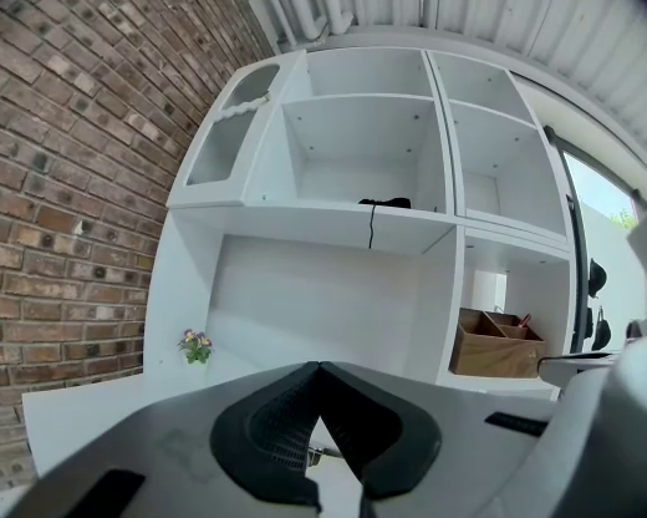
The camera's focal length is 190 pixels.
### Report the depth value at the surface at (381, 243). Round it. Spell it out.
Forty-six centimetres.

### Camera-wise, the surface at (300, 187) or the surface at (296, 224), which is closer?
The surface at (296, 224).

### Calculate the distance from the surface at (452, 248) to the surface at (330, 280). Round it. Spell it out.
Forty centimetres.

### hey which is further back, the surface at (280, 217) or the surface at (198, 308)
The surface at (198, 308).

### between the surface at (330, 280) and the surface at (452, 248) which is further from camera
The surface at (330, 280).

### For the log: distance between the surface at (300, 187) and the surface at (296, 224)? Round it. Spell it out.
Twenty-five centimetres.

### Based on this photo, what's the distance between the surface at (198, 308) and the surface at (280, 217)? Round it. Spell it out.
Forty-six centimetres.

